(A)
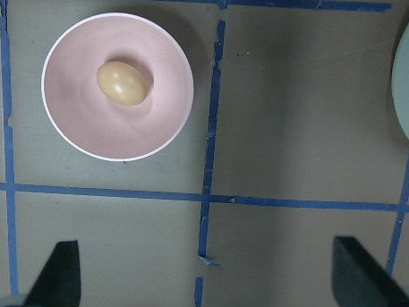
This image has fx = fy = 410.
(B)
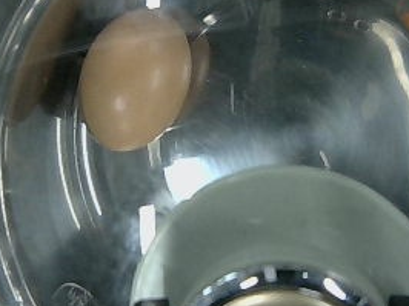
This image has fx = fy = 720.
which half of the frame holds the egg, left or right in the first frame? left
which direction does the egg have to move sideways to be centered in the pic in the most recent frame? right
